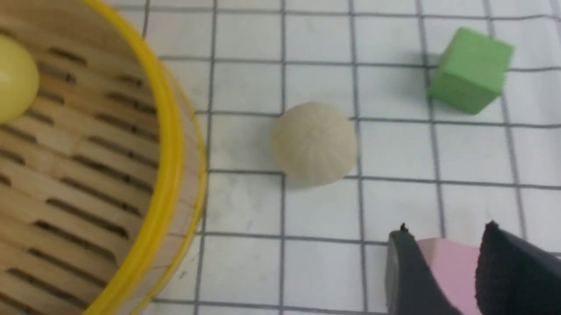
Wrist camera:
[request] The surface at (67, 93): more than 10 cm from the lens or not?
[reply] Yes.
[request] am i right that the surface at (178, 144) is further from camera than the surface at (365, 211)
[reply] No.
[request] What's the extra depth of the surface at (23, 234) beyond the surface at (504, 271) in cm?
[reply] It's 12.4 cm farther away.
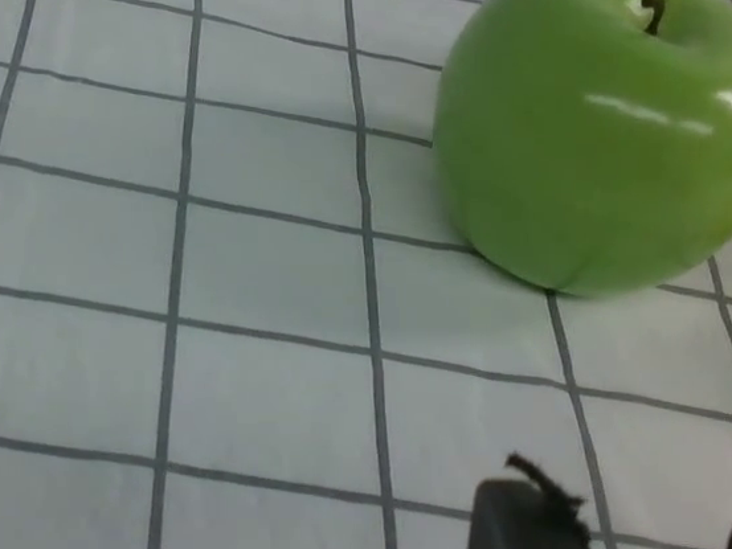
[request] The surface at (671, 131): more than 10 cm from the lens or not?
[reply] Yes.
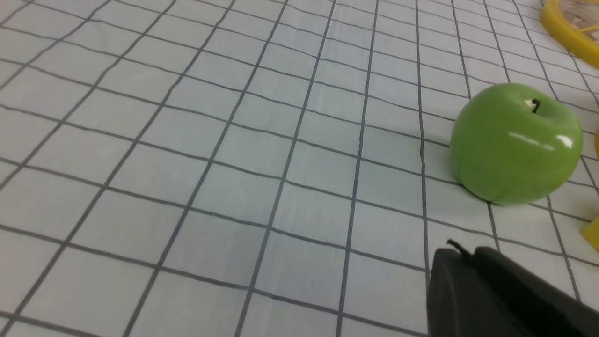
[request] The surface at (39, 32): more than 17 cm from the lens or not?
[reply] Yes.
